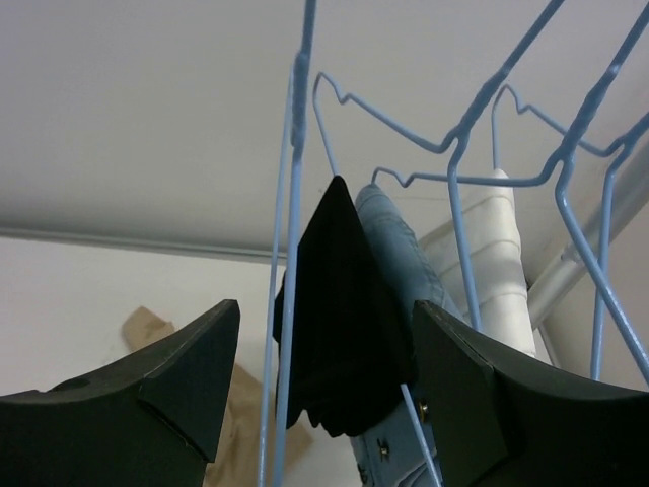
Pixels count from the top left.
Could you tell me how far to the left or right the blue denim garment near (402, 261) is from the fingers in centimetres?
5.6 to the right
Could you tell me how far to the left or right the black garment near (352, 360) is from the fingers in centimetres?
1.7 to the right
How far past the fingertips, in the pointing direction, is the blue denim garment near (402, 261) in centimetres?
10.4
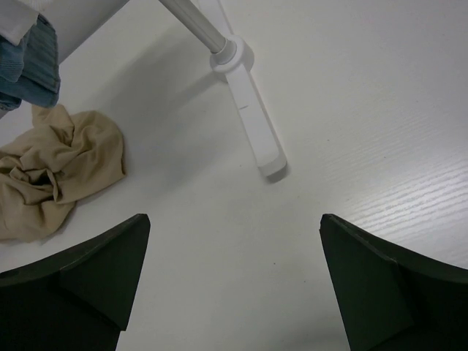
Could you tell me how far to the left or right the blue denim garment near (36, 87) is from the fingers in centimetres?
14.4 to the left
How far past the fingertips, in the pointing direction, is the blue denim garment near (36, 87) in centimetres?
10.7
